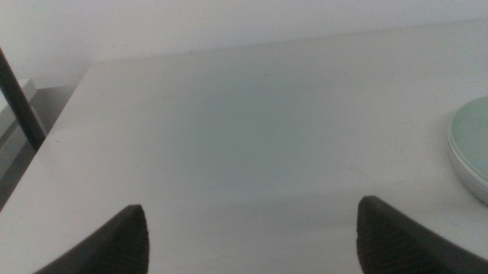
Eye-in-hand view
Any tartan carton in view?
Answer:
no
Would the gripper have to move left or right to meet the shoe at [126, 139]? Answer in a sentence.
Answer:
There isn't a shoe in this view.
